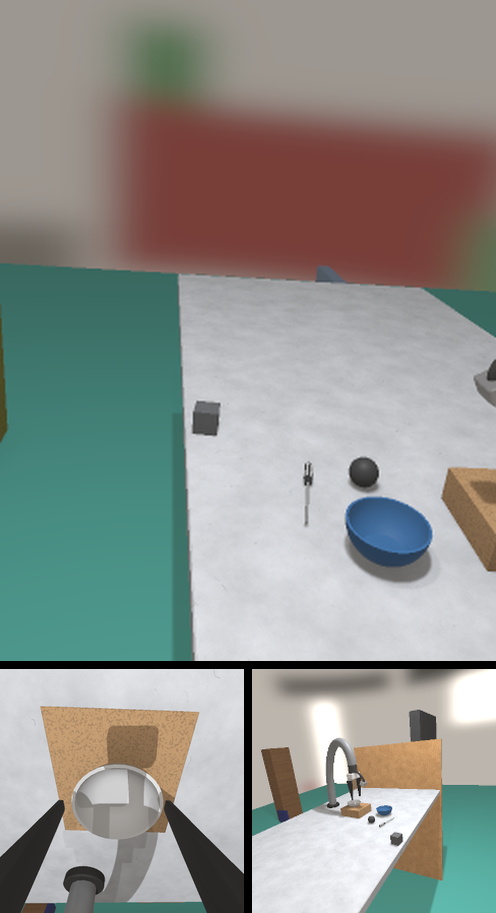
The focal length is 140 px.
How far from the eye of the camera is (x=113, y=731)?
0.12 metres

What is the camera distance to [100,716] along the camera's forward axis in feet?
0.39

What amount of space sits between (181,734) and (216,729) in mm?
79

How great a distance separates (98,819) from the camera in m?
0.16

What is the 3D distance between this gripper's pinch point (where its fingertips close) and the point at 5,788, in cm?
19.6

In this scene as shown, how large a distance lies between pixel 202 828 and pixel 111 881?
0.23 metres

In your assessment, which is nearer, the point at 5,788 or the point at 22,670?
the point at 22,670

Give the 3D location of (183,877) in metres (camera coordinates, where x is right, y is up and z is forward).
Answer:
(0.140, -0.197, 0.332)

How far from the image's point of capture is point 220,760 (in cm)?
19.4

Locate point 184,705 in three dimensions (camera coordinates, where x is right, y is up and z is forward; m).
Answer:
(0.069, 0.094, 0.161)

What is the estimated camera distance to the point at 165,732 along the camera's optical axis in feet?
0.42

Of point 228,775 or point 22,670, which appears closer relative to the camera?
point 22,670

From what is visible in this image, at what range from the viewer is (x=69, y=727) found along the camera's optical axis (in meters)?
0.12

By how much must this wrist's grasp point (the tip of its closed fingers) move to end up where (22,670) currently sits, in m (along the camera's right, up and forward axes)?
(-0.094, 0.131, 0.036)

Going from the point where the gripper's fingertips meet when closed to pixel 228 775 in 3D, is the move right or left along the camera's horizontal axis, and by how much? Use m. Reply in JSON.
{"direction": "right", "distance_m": 0.154}

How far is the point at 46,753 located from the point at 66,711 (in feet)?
0.28

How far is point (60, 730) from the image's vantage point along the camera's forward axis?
123mm

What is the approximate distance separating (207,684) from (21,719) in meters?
0.21

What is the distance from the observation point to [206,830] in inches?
10.19

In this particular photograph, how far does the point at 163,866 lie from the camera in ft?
1.02

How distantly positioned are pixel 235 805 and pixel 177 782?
0.15m

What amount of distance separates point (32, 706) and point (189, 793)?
232 mm

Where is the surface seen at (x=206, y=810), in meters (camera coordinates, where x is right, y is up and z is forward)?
(0.136, -0.032, 0.236)
